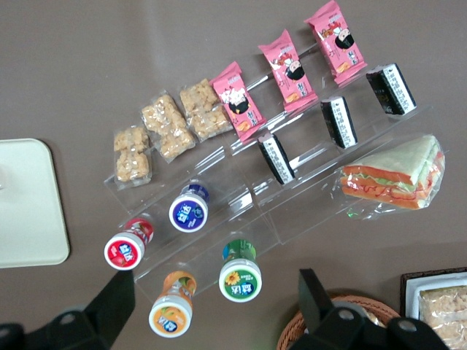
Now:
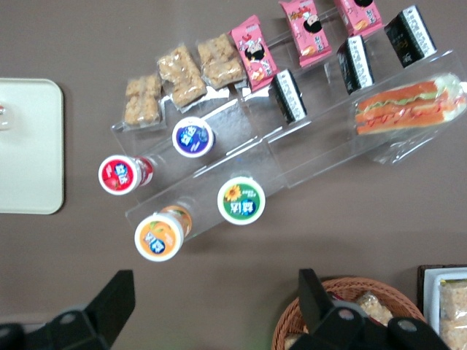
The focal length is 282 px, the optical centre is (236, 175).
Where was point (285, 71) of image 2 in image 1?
[271, 138]
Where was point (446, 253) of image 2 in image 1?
[425, 262]
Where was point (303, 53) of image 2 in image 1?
[287, 101]
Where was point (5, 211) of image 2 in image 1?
[15, 264]
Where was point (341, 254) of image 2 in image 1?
[332, 272]
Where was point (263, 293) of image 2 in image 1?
[264, 310]
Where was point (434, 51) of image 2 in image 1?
[413, 107]
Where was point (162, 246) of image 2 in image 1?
[174, 326]
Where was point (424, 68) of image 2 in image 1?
[403, 127]
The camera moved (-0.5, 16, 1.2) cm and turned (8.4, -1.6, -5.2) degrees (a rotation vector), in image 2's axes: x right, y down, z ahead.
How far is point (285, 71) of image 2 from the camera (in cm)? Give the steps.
In image 1: (271, 138)
Lens distortion: small
Without the rotation = (271, 138) rotated by (-8.4, 1.6, 5.2) degrees = (280, 183)
Parallax in y = 183 - 71 = 112 px
Pixels from centre = 183 - 175 = 8 px
Depth = (focal length · move down - pixels from centre · move ahead) / parallax = (282 · 16 - 8 · 1.2) / 112 = (4512 - 9.6) / 112 = 4502.4 / 112 = 40.2 cm
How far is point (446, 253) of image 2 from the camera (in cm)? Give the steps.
In image 1: (425, 262)
Lens distortion: small
Without the rotation = (425, 262) rotated by (-8.4, 1.6, 5.2) degrees = (438, 331)
Parallax in y = 331 - 253 = 78 px
Pixels from centre = 331 - 175 = 156 px
Depth = (focal length · move down - pixels from centre · move ahead) / parallax = (282 · 16 - 156 · 1.2) / 78 = (4512 - 187.2) / 78 = 4324.8 / 78 = 55.4 cm
